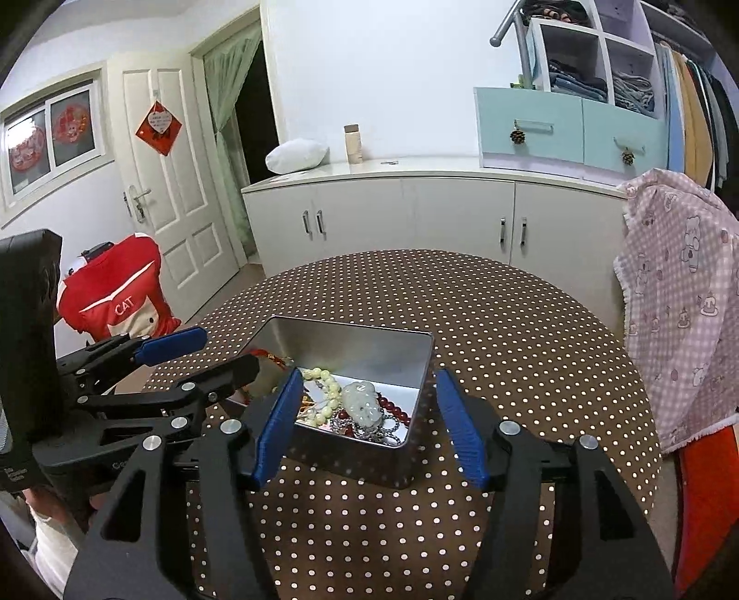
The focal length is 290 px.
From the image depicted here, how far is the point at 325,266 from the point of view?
458mm

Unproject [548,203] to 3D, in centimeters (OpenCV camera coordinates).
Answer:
(54.9, -29.9, 71.1)

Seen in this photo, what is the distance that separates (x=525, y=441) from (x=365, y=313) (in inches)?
11.08

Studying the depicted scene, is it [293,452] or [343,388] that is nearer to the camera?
[293,452]

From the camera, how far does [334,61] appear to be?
1.062 metres

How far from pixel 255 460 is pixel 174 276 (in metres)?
1.996

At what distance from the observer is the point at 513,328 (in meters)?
0.278

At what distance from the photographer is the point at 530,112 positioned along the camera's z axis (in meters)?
0.646

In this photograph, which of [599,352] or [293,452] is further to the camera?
[599,352]

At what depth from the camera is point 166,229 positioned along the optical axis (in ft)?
4.855

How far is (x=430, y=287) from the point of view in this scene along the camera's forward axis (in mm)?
368

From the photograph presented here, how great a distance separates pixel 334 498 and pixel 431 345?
0.127 m

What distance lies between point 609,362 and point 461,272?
0.237 meters

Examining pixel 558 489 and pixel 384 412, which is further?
pixel 384 412

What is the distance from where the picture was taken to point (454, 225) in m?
0.888

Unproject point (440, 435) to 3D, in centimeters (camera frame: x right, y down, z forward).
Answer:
(5.5, 10.1, 19.4)

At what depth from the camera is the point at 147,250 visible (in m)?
0.766
